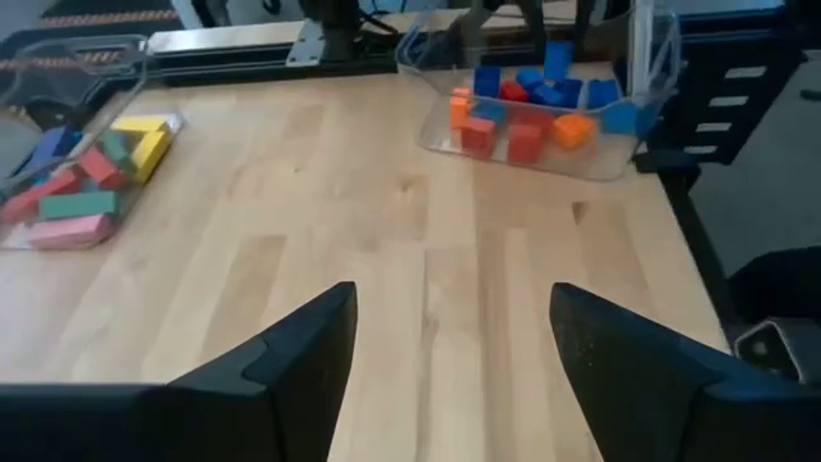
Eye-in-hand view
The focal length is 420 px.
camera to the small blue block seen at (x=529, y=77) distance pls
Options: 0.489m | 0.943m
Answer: 0.489m
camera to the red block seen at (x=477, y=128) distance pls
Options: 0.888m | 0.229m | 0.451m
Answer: 0.451m
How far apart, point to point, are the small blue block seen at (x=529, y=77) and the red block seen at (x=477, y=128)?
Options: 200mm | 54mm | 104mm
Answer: 104mm
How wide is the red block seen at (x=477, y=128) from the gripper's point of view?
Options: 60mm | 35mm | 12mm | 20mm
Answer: 35mm
